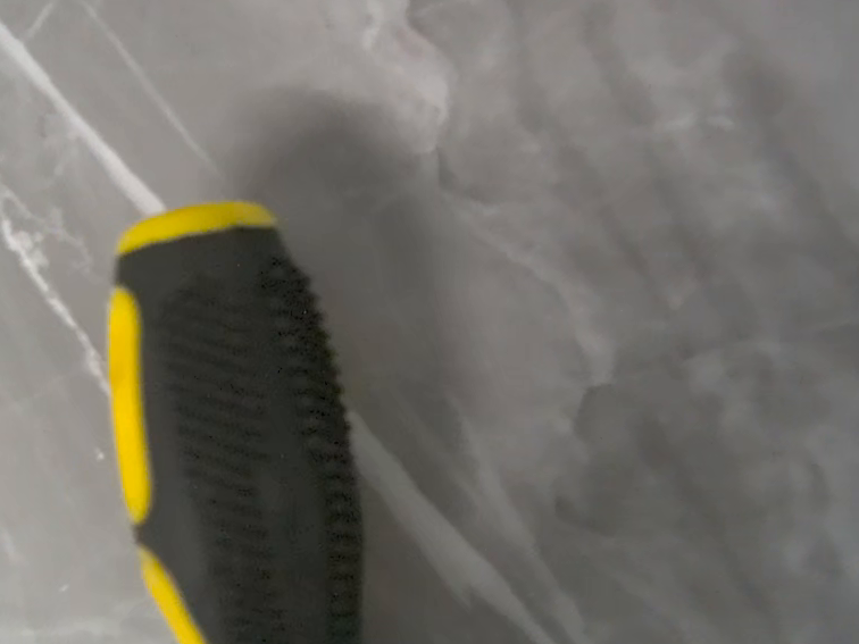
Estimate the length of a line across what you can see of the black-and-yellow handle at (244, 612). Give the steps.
Real size: about 2.1 cm
Edges: (169, 625), (361, 593)
Apparent size = sqrt((361 - 169)^2 + (625 - 593)^2) = 195 px
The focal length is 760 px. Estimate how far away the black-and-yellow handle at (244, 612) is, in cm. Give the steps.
Distance = focal length * real size / apparent size = 760 * 2.1 / 195 = 8.2 cm
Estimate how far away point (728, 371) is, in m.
0.092
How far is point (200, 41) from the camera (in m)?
0.098
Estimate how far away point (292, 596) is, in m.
0.082
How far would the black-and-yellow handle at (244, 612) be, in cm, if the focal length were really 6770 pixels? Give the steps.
Distance = focal length * real size / apparent size = 6770 * 2.1 / 195 = 72.9 cm
